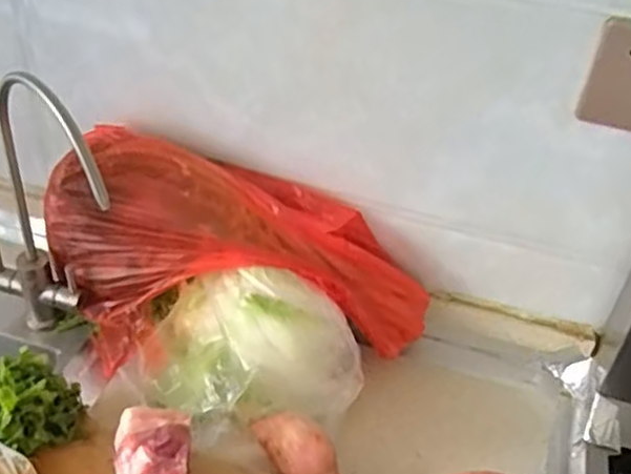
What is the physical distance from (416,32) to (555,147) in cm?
16.2

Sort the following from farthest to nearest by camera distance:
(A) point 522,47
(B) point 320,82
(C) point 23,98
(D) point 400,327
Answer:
(C) point 23,98
(D) point 400,327
(B) point 320,82
(A) point 522,47

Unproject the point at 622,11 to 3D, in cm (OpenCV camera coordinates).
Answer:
(24.1, -17.7, 57.7)

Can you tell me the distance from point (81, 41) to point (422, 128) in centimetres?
35.1

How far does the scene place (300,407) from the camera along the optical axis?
0.689 m

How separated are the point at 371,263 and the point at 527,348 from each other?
20.4 cm

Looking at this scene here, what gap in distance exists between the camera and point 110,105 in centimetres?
75.0

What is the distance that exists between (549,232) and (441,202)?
10.7 centimetres

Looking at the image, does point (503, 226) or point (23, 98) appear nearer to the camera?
point (503, 226)

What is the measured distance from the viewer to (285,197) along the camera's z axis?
737 millimetres

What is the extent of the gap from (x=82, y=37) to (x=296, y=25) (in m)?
0.233

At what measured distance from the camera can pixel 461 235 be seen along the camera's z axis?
73.5cm

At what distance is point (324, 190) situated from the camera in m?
0.744

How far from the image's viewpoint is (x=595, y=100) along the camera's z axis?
61.6cm

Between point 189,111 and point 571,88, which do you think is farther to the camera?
point 189,111

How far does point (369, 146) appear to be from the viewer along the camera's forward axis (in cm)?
70.4

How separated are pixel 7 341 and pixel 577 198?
0.595 metres

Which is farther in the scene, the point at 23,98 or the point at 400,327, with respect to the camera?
the point at 23,98

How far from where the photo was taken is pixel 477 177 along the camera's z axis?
69.0cm

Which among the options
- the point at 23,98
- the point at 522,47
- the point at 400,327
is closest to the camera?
the point at 522,47

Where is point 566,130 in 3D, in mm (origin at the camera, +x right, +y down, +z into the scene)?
(219, -93, 642)

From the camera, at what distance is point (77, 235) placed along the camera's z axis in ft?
2.410

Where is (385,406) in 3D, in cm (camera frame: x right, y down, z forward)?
(7.1, 17.0, 73.9)
